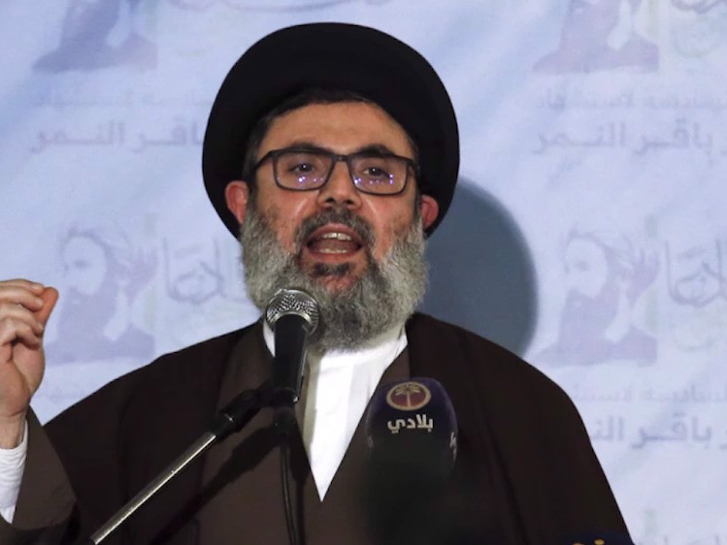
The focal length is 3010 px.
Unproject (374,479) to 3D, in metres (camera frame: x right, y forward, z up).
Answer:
(0.02, 4.53, -0.31)

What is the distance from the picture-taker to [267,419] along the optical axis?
5.56 meters

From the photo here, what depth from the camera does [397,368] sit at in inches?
234

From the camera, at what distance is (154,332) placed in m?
6.84

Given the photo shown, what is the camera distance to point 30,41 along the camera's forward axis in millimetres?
6943

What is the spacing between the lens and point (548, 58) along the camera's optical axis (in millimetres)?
6847

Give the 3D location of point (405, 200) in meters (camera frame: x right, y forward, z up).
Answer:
(0.08, 5.88, 0.14)

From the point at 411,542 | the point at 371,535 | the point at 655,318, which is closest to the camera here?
the point at 411,542

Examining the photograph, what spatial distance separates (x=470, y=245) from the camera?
695cm

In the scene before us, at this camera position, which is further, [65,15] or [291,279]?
[65,15]

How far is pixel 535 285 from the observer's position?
6816 millimetres

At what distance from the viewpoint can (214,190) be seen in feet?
21.0

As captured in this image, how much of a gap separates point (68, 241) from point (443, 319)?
0.88 metres

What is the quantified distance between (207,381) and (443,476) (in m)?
1.78

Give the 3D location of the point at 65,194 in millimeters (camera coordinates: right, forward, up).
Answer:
(-678, 6858, 178)

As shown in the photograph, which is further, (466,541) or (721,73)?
(721,73)

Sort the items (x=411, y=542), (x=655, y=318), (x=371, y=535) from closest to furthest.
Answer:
(x=411, y=542)
(x=371, y=535)
(x=655, y=318)

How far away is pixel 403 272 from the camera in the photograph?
588cm

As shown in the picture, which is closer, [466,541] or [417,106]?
[466,541]

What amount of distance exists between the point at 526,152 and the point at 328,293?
120 centimetres

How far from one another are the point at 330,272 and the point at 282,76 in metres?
0.53

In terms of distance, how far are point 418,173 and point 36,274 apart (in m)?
1.11

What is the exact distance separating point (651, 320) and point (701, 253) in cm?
19
